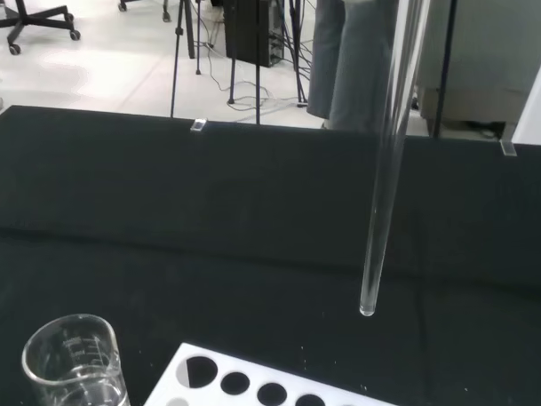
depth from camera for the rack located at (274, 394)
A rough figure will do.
About 0.4 m.
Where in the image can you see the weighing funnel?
I can't tell, because I don't see any weighing funnel.
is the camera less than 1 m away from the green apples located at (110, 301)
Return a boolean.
I can't tell, because I don't see any green apples.
